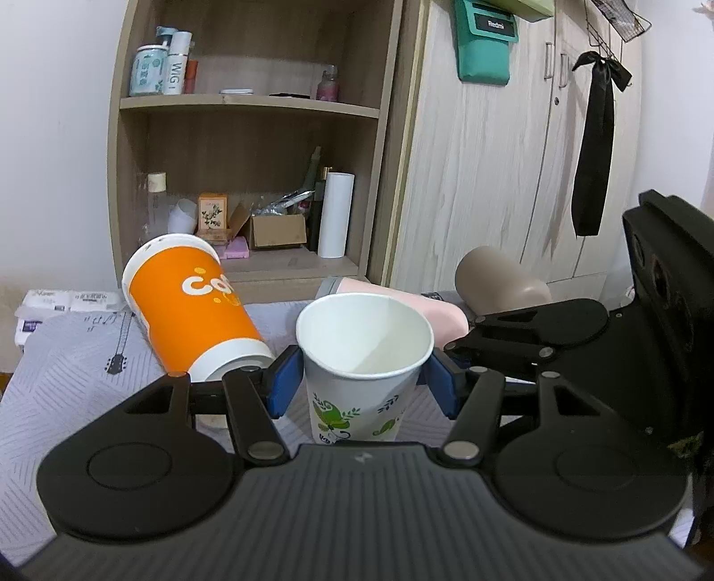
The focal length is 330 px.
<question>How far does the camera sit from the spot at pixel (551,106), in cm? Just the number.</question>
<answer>63.7</answer>
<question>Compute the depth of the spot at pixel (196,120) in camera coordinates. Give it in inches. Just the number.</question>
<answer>25.6</answer>
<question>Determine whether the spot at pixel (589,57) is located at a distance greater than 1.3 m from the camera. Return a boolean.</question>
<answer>false</answer>
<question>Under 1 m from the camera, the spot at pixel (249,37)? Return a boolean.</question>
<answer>true</answer>
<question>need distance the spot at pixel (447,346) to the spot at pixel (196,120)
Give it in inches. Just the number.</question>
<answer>29.7</answer>
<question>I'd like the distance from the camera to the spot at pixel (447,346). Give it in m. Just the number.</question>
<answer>0.189</answer>
